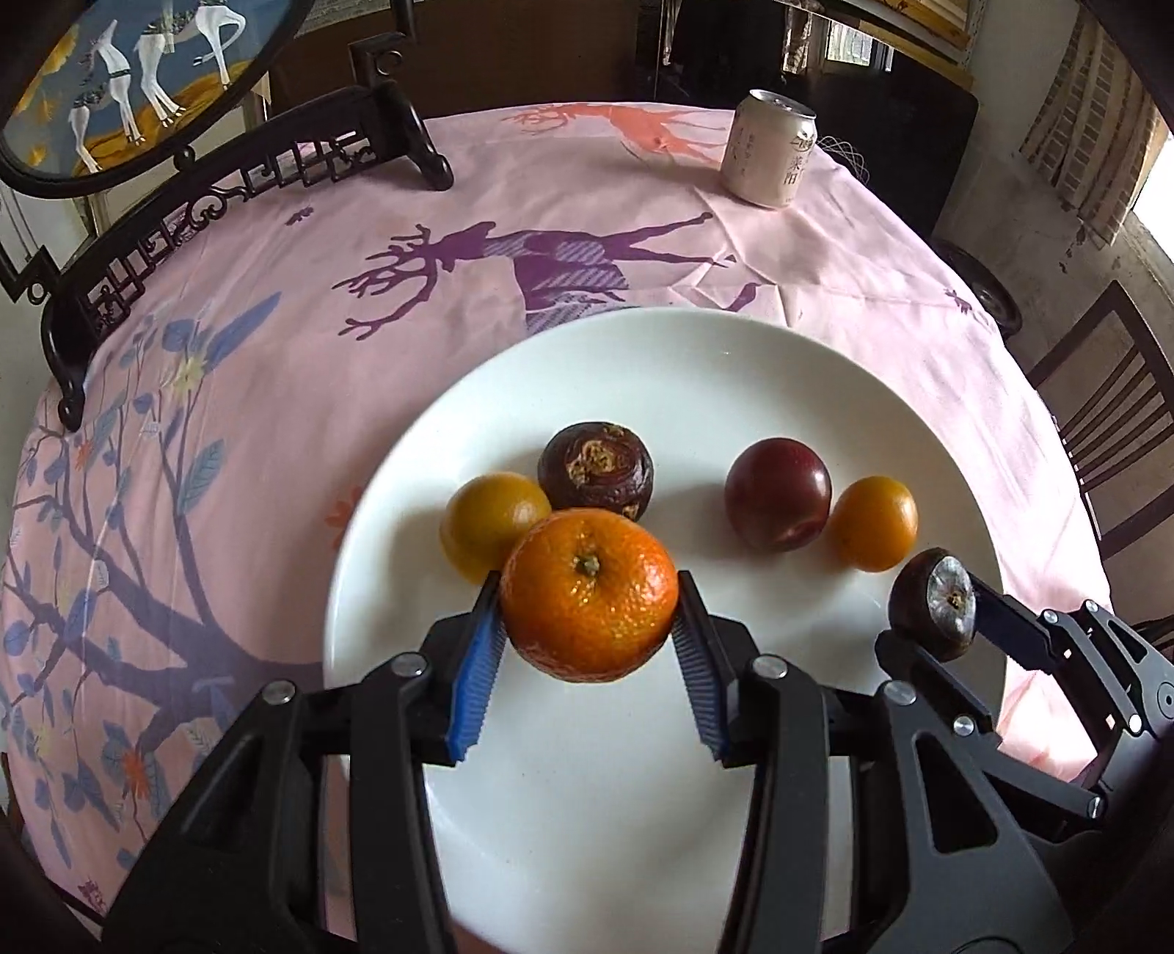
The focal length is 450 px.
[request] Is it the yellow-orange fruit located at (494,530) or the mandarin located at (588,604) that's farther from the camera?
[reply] The yellow-orange fruit
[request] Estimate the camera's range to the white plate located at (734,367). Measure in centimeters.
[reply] Roughly 18.1 cm
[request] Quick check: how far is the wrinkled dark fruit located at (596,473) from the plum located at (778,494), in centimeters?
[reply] Roughly 6.0 cm
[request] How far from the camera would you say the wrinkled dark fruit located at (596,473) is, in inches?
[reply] Roughly 5.8 in
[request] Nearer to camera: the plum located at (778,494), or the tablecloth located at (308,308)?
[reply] The plum
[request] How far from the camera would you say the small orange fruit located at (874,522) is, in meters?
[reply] Roughly 0.137 m
